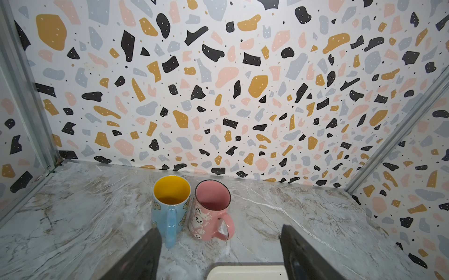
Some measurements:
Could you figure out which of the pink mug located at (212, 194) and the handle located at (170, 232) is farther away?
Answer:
The pink mug
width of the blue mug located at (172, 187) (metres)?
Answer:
Around 0.075 m
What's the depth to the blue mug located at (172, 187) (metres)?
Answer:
Around 0.391 m
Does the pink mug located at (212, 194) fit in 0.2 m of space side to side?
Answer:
Yes
